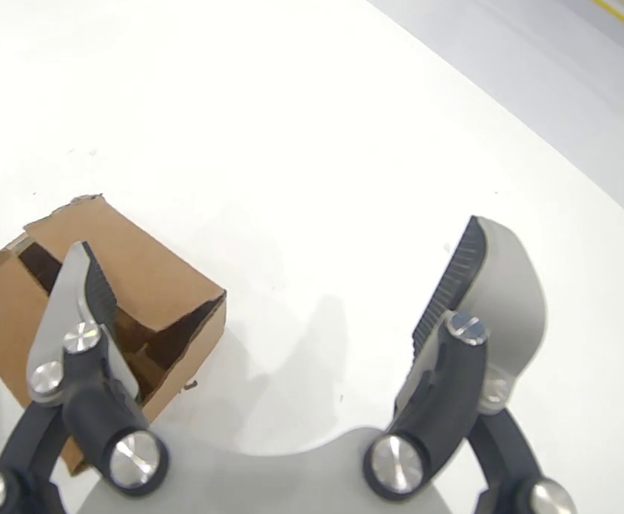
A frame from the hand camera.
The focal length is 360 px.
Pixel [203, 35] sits 31.6 centimetres from the camera.
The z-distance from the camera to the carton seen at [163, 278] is 13.7 centimetres.
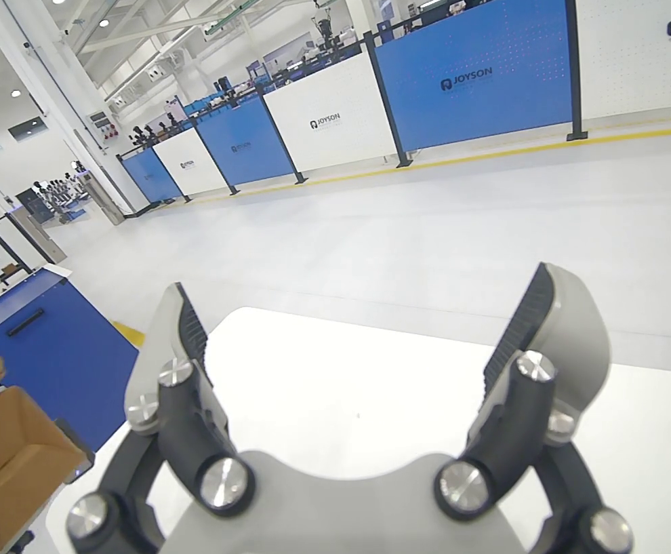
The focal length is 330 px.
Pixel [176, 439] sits 7.0 centimetres from the camera.
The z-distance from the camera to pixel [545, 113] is 239.7 centimetres.
